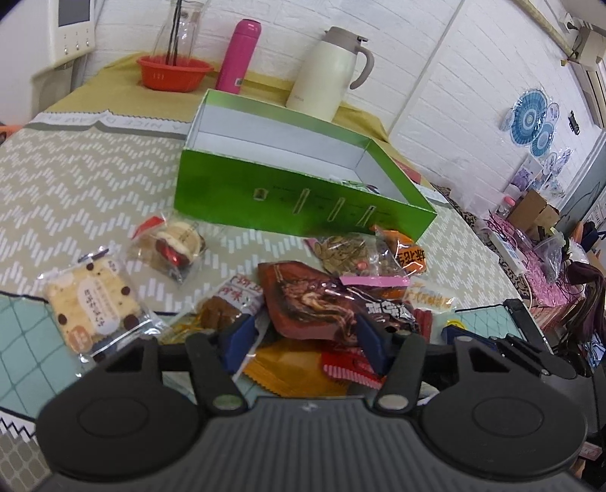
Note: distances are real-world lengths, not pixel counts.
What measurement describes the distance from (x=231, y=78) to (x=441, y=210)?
56.3cm

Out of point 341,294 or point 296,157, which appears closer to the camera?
point 341,294

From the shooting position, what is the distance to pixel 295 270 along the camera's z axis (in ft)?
0.691

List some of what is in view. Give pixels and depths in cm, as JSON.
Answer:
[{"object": "dark red-brown pouch", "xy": [311, 302], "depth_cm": 17.9}, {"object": "round biscuit", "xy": [172, 246], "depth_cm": 17.8}, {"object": "chocolate-chip cake packet", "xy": [92, 307], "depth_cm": 13.1}, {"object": "patterned table", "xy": [76, 181], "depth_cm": 20.4}, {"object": "pink strip", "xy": [375, 281], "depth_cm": 23.4}, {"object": "orange bag", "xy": [407, 251], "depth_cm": 28.0}]

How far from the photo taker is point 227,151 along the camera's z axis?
356 mm

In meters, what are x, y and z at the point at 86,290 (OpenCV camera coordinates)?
(-0.145, 0.025, 0.137)

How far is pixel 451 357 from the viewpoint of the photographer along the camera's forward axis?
3.37 inches

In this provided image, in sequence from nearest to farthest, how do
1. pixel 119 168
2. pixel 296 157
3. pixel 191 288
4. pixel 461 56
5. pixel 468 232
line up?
pixel 191 288 → pixel 119 168 → pixel 296 157 → pixel 468 232 → pixel 461 56

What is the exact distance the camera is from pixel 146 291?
0.172 meters

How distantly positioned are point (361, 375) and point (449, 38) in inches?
39.21

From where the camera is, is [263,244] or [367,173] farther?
[367,173]

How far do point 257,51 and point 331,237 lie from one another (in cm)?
62.2

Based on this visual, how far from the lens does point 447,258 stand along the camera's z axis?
0.400 metres

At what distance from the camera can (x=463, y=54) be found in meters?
0.686

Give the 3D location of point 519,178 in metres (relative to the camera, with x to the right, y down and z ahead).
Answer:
(1.137, -0.401, 1.209)

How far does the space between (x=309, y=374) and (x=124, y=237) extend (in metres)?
0.177

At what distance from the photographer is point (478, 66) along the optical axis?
2.377 ft

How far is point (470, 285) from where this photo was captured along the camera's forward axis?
37.3cm
